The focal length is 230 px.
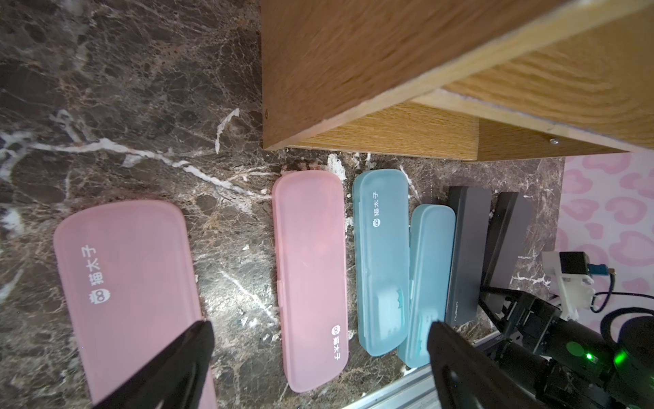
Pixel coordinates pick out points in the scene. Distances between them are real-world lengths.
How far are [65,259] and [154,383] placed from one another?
0.477 ft

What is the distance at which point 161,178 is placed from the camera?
0.602ft

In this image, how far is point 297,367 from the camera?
234mm

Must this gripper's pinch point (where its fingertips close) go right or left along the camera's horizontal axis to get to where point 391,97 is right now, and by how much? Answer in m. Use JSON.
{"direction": "right", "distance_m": 0.025}

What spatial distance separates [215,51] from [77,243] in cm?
16.7

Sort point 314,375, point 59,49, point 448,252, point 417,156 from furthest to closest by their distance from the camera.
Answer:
point 448,252, point 417,156, point 314,375, point 59,49

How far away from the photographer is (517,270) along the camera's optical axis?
0.472 meters

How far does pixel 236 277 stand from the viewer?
217 mm

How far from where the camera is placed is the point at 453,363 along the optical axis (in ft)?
0.272

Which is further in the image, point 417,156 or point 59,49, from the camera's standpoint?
point 417,156

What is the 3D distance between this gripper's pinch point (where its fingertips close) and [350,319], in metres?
0.212

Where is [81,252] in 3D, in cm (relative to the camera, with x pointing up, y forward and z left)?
(-3.0, 15.0, 15.6)

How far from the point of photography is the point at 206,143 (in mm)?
196

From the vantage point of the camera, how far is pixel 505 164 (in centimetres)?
41.8

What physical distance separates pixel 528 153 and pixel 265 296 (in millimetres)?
347

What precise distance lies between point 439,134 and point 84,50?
346 mm

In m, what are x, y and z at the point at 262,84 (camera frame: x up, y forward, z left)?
(0.103, 0.211, 0.053)

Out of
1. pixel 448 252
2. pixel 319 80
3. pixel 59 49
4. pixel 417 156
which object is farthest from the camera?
pixel 448 252

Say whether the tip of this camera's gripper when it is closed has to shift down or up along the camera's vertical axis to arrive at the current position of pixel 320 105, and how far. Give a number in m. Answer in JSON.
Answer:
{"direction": "up", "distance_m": 0.097}

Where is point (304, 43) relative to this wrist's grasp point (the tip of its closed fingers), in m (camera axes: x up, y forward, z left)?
(0.135, 0.034, 0.009)

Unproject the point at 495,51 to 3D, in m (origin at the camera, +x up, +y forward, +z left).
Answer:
(0.032, 0.051, -0.039)

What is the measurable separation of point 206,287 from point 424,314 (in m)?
0.284

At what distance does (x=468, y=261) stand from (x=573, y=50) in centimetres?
30.1

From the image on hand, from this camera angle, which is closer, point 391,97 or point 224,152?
point 391,97

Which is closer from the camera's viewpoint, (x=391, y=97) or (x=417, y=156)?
(x=391, y=97)

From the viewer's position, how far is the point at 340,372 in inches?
10.25

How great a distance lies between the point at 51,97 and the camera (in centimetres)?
15.3
